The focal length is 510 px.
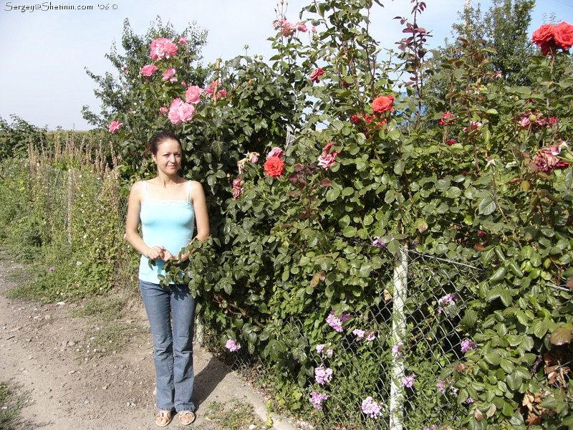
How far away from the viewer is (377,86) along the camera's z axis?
256 cm

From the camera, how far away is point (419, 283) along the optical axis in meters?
2.54

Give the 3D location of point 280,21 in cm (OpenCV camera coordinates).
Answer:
(-4, -134, 353)

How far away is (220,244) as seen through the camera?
3.27 metres

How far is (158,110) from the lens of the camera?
12.2ft

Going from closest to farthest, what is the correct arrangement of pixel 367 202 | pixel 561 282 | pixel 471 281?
pixel 561 282
pixel 471 281
pixel 367 202

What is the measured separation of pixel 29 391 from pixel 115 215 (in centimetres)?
263

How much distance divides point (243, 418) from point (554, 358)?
6.99 feet

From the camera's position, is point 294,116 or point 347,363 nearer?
point 347,363

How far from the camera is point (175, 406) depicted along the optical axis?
339 cm

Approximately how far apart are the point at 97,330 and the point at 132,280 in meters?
0.84

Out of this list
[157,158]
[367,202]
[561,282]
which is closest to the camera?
[561,282]

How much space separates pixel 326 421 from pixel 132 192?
186 centimetres

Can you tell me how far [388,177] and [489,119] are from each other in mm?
700

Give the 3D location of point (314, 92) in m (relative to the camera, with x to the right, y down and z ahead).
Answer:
(0.15, -0.65, 2.66)

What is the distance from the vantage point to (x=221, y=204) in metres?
3.57

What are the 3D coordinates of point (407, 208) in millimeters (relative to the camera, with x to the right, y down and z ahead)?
(574, -29, 2412)

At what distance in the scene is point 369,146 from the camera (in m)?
2.49

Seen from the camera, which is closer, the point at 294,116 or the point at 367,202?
the point at 367,202

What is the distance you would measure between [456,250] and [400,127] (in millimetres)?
727

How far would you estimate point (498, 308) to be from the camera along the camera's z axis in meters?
2.12

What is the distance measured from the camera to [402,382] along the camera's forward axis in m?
2.63
